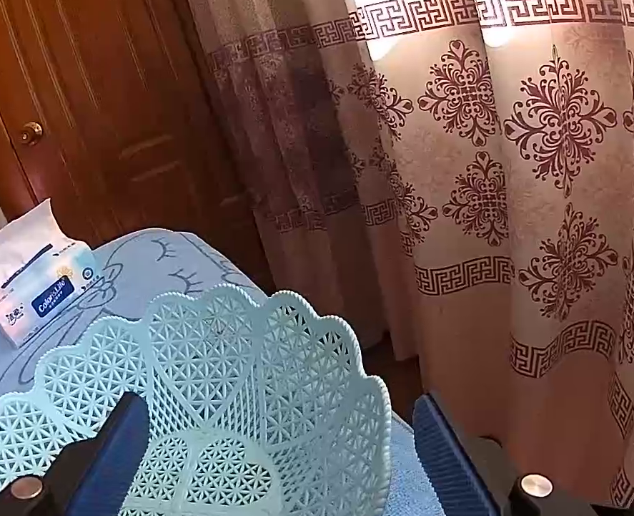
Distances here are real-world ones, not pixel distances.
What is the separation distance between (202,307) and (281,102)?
71.3cm

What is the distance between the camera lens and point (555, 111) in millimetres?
342

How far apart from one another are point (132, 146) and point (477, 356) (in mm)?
1094

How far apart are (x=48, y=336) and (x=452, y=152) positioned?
0.545 metres

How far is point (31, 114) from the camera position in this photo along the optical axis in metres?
1.068

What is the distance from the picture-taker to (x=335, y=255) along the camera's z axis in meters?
1.021

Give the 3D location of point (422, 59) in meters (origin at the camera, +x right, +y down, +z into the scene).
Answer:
(0.141, -0.261, 0.526)

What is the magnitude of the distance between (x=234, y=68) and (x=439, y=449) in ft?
3.025

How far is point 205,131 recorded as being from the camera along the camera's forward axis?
1269mm

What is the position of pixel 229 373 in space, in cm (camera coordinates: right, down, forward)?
(-4.7, 6.3, 23.2)

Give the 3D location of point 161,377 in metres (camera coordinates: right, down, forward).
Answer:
(-0.090, 0.069, 0.239)

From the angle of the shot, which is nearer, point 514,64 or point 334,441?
point 334,441

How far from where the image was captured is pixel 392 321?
103.0 centimetres

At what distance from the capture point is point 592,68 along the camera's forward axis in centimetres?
33.5

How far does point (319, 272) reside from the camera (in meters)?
1.046

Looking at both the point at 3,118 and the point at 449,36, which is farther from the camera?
the point at 3,118

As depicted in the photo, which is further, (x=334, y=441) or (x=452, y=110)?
(x=452, y=110)

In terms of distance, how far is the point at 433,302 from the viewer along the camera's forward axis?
2.281ft

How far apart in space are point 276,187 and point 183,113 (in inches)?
18.85

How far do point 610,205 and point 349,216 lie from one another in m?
0.649

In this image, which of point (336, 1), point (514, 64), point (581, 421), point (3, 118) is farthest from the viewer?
point (3, 118)

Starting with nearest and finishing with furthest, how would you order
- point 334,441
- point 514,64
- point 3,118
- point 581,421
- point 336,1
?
1. point 334,441
2. point 514,64
3. point 581,421
4. point 336,1
5. point 3,118

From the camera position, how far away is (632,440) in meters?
0.293
